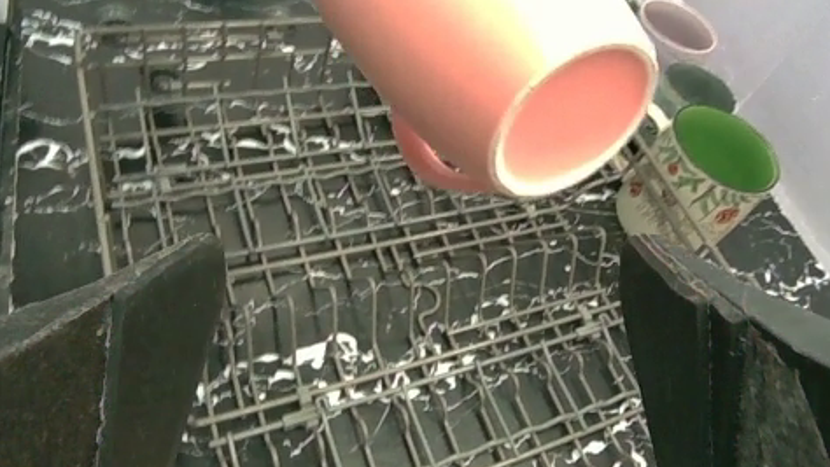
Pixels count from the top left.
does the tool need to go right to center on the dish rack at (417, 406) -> no
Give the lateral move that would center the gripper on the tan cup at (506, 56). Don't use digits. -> twenty-one millimetres to the right
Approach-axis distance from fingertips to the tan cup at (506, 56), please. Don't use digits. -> fifty-one millimetres
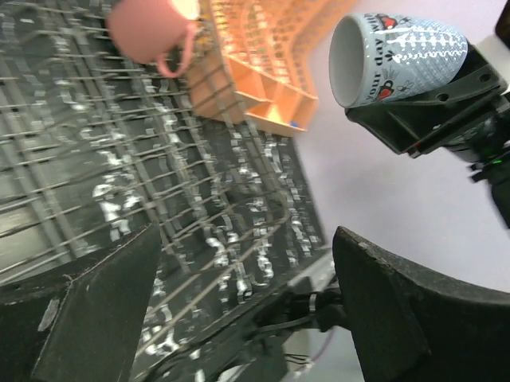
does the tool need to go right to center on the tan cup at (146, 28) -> no
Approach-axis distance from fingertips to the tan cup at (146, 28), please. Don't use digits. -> three hundred thirty-five millimetres
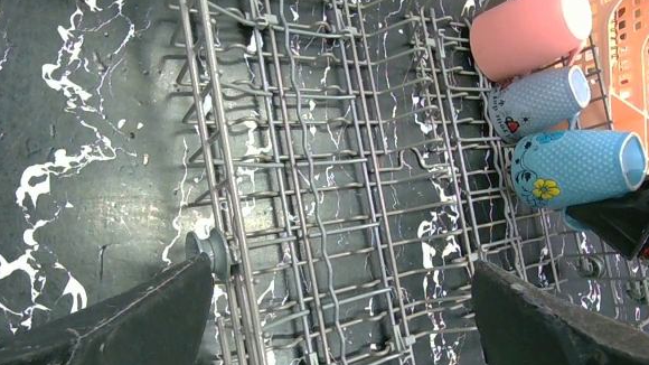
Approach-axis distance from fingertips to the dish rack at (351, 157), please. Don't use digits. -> two hundred thirteen millimetres
